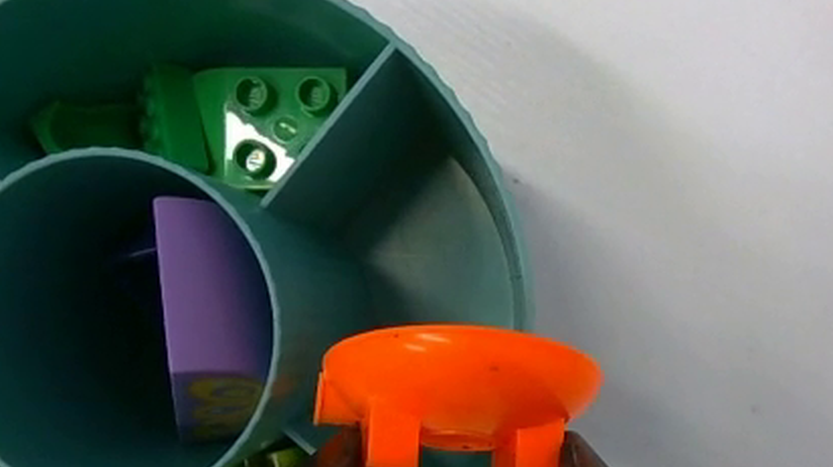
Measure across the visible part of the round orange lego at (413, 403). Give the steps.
Actual size: about 4.5 cm
Opposite edges: (318, 398), (577, 414)
Size in the image = sqrt((577 - 318)^2 + (414 - 398)^2) = 259 px
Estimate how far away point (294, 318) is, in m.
0.14
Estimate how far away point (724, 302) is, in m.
0.25
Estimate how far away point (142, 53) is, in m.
0.19
